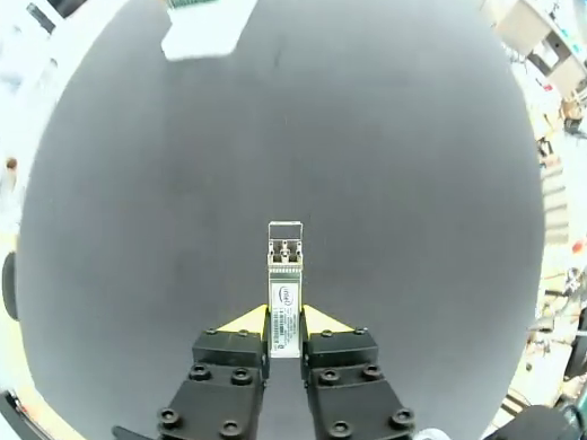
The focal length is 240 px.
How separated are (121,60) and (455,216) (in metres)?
0.397

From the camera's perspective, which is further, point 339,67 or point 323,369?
point 339,67

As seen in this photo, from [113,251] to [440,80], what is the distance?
1.139ft

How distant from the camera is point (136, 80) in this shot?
180 millimetres

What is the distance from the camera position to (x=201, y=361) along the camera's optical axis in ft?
0.232

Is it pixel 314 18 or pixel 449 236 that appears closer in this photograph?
pixel 449 236

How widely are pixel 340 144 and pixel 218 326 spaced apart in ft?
0.519

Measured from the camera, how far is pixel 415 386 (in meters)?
0.138

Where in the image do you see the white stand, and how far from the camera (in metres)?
(207, 31), 0.180 metres

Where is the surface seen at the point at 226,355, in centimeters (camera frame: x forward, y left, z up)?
(7.1, 2.3, -4.8)

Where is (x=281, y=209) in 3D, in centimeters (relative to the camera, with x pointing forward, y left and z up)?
(16.1, 0.8, 0.7)

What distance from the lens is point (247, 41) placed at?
7.16 inches

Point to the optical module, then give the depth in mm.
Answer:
(285, 280), 105 mm

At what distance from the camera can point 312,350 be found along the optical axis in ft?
0.243

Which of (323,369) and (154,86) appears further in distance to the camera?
(154,86)

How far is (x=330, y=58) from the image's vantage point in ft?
0.582

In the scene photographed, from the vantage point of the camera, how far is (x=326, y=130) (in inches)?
6.62

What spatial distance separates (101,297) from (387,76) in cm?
32.7

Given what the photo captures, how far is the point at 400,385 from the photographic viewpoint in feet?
0.458
